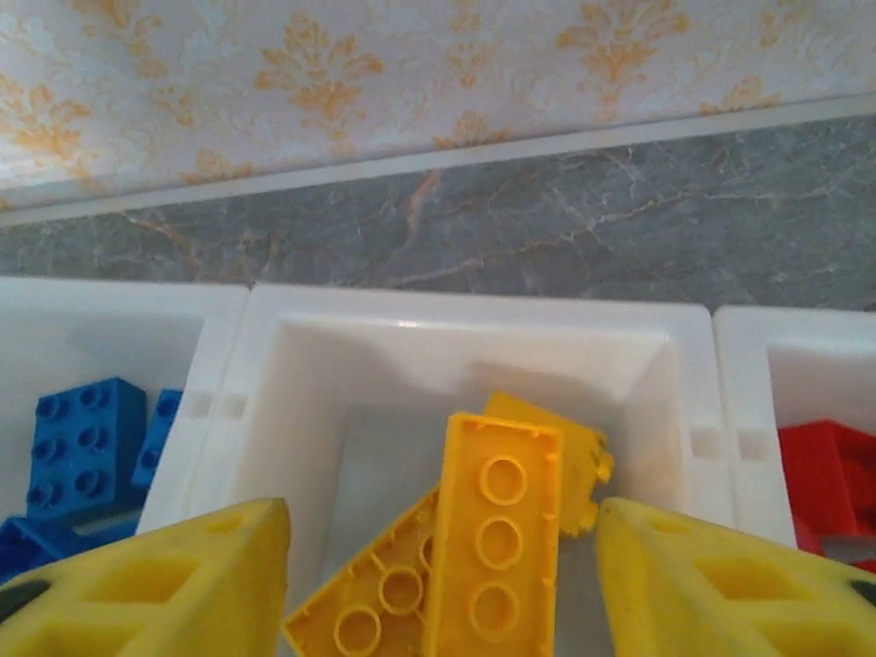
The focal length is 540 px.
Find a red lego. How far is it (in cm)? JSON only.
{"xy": [828, 459], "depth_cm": 15.0}
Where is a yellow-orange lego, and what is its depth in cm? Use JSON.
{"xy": [497, 534], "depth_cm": 14.4}
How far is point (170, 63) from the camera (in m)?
0.238
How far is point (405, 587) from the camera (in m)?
0.152
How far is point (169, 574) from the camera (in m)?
0.071
